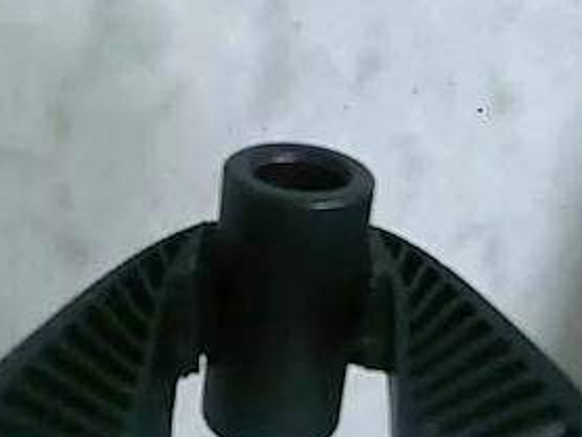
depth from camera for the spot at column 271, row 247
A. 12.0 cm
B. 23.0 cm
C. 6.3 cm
A. 12.0 cm
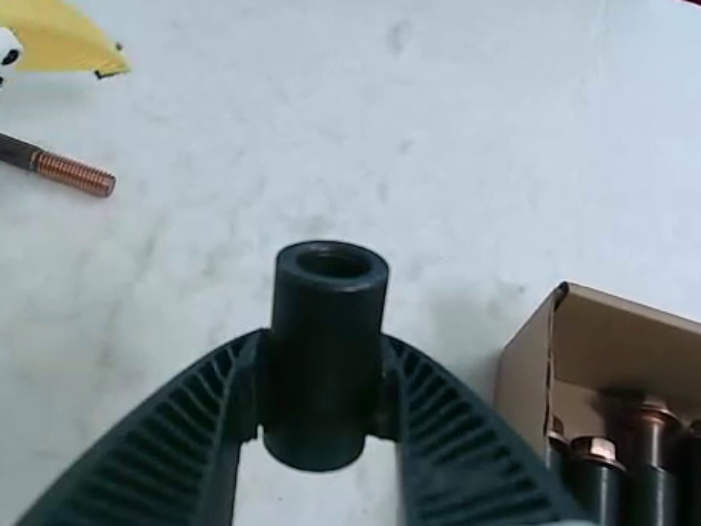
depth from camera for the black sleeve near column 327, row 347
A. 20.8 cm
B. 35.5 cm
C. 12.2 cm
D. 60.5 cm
C. 12.2 cm
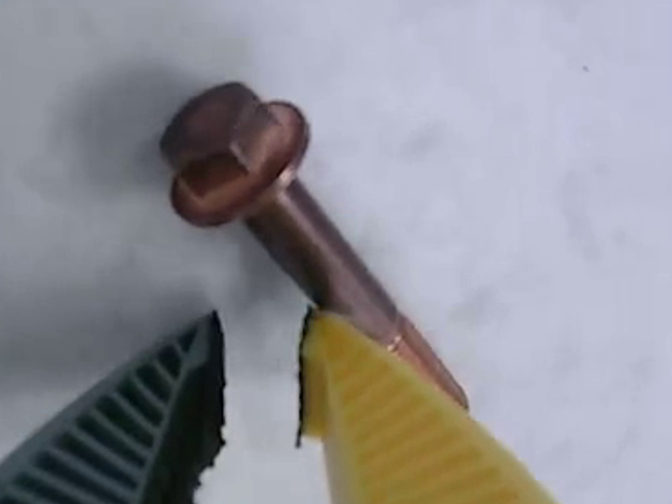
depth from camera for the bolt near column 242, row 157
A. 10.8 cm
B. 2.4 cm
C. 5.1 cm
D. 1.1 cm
A. 10.8 cm
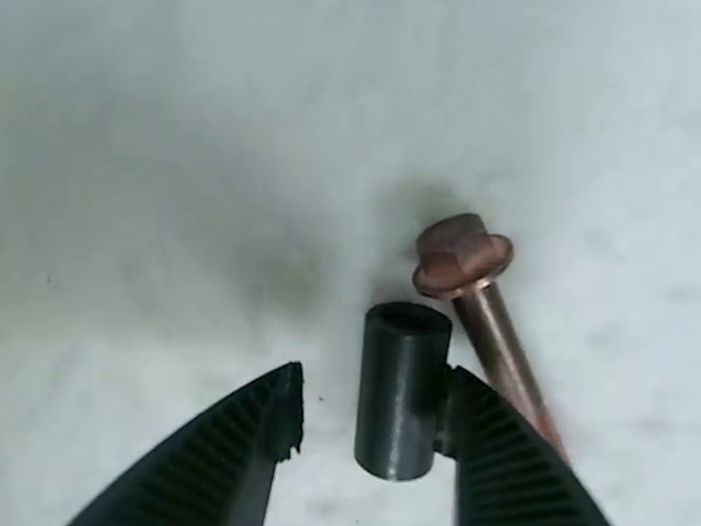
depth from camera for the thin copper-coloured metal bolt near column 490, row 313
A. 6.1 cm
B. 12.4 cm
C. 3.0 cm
B. 12.4 cm
